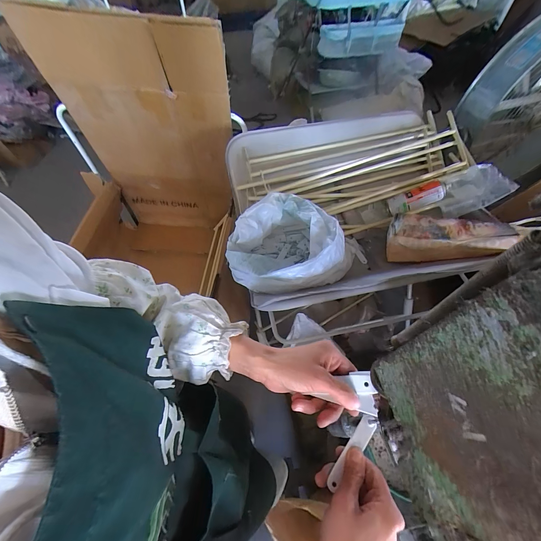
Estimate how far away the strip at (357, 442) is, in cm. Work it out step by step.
Edge pixels: (372, 417), (330, 491)
True size ≈ 9.6 cm
Size in the image = √((372 - 330)² + (491 - 417)²) = 85 px
Focal length ≈ 270 px
Distance = focal length × true size / size in the image = 270 × 9.6 / 85 = 30.5 cm
